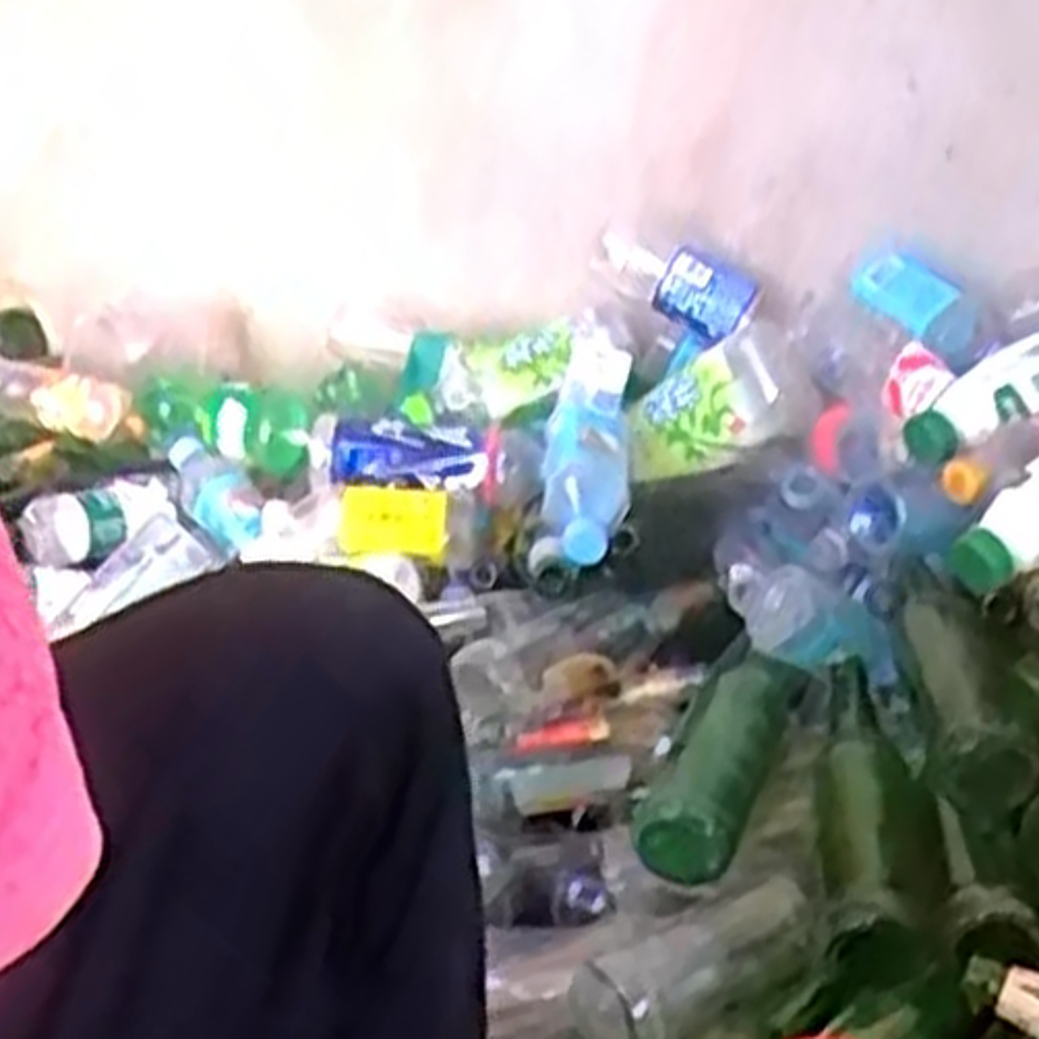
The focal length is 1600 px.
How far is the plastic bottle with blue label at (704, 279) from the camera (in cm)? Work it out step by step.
Opposite edges: (611, 227), (766, 320)
True size ≈ 15.6 cm
Apparent size = sqrt((766 - 611)^2 + (320 - 227)^2) = 181 px
Distance = focal length * true size / apparent size = 1600 * 15.6 / 181 = 137.9 cm
